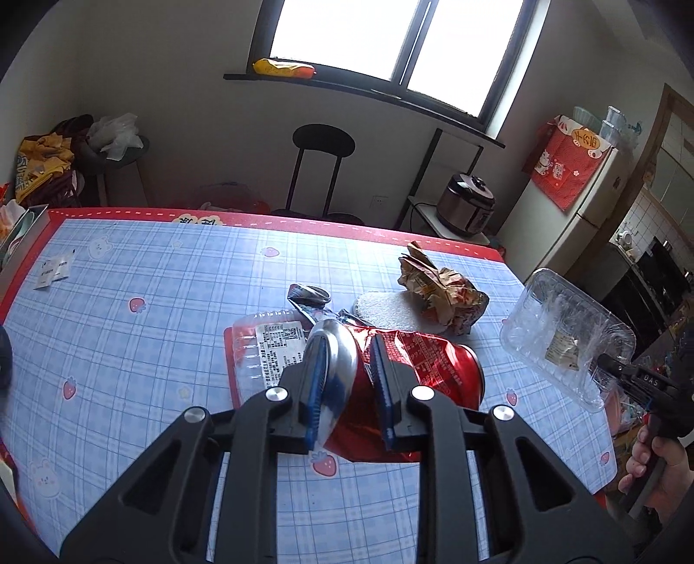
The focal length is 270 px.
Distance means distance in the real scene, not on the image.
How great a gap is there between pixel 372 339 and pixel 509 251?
1.894 meters

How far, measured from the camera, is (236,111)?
0.862 metres

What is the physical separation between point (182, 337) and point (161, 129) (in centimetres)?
103.6

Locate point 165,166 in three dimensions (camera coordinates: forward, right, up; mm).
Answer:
(904, -811, 497)

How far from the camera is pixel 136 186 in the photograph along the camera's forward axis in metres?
0.824

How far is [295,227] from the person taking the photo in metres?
0.472

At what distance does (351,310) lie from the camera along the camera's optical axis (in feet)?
1.228

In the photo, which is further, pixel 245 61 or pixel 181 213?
pixel 245 61

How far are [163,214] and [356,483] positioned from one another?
52.3 cm

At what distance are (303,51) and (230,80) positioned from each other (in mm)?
360

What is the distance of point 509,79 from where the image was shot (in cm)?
106.8

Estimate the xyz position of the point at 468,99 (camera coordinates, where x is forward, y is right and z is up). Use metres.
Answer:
(1.227, 0.732, 1.086)

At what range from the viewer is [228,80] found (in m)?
0.753

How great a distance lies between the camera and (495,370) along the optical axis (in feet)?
1.174

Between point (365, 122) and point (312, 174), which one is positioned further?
point (312, 174)

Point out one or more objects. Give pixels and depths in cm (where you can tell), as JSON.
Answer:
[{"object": "crumpled brown wrapper", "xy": [443, 291], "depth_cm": 34.0}, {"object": "crushed red soda can", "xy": [444, 368], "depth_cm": 11.7}, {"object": "flat clear package", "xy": [264, 352]}, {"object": "small white sachet", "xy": [55, 269]}, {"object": "white sponge", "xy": [390, 308], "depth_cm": 36.7}]

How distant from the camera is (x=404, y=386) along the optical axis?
0.268ft

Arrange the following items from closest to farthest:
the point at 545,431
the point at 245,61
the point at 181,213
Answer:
the point at 545,431 → the point at 181,213 → the point at 245,61
